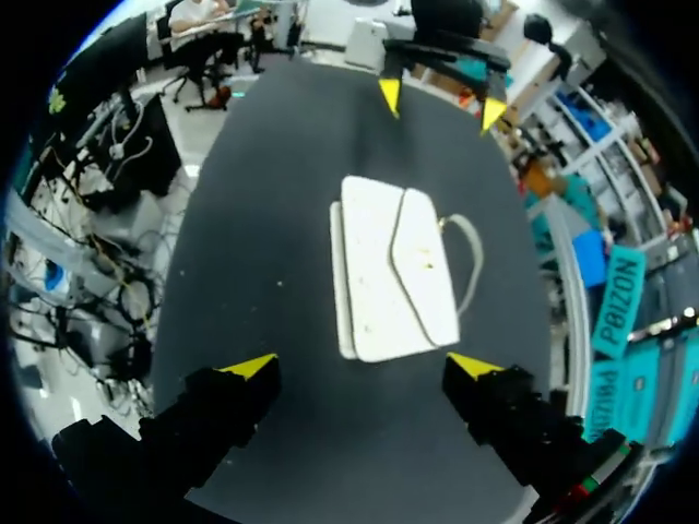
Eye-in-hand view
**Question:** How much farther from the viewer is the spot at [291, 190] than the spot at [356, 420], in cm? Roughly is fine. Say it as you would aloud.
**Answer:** Six centimetres

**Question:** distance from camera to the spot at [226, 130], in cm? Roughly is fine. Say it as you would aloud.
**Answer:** Twenty-nine centimetres

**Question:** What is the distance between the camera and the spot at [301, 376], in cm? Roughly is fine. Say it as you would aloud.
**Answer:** Twenty-three centimetres

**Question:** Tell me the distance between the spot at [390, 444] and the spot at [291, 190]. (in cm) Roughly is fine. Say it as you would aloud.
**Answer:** Thirty-five centimetres

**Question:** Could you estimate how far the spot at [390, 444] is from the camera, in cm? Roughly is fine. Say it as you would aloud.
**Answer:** Twenty-three centimetres

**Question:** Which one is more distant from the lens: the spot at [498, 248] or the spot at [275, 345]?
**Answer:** The spot at [498, 248]

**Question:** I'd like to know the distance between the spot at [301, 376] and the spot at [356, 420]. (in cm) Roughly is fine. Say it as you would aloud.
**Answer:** Eight centimetres

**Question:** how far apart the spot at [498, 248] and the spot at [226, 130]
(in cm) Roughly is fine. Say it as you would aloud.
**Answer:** Fifty-four centimetres

